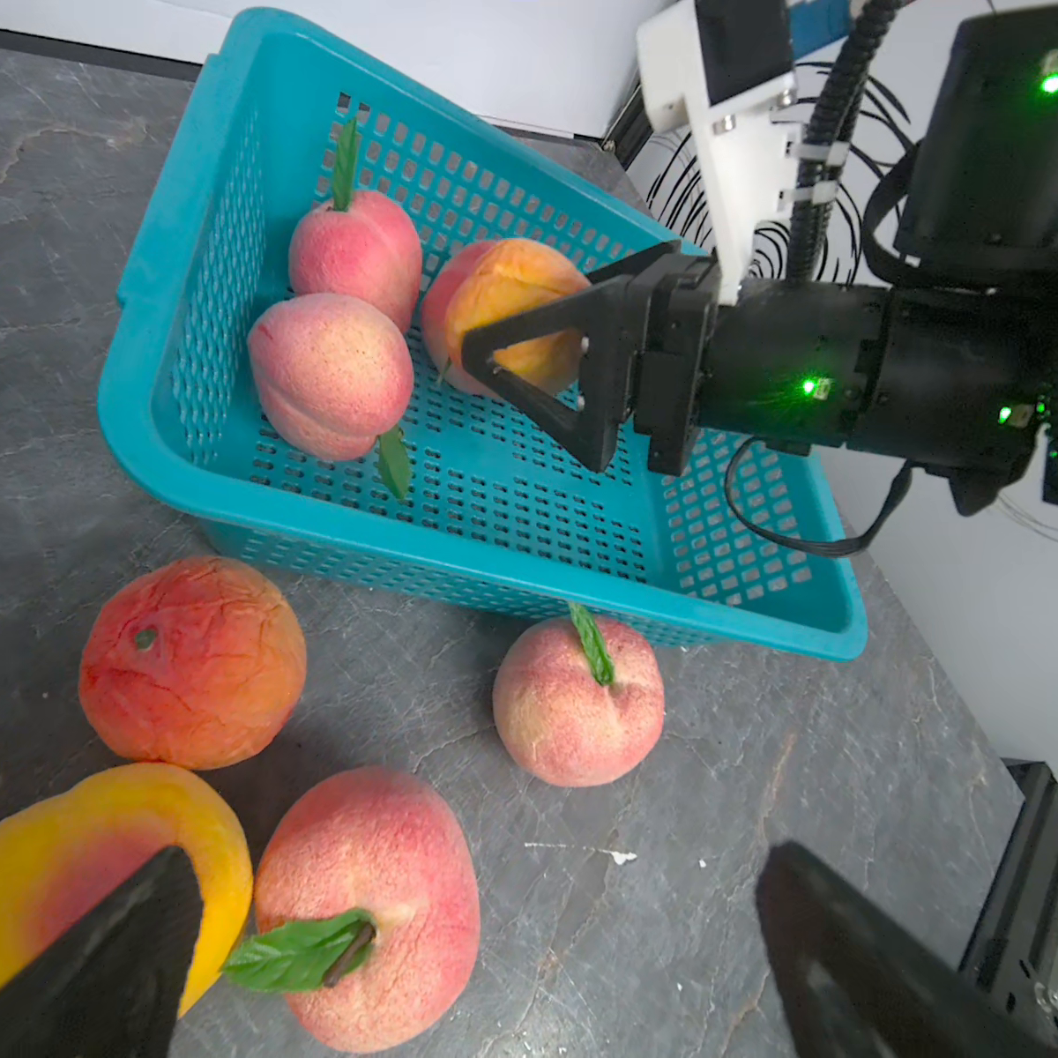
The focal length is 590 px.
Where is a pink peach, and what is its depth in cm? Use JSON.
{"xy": [326, 350], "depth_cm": 25.5}
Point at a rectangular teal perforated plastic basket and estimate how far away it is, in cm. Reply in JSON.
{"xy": [302, 519], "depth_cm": 18.2}
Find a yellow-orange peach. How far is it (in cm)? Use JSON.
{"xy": [509, 277], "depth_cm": 25.4}
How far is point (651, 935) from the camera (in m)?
0.295
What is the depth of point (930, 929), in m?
0.389
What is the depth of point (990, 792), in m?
0.486
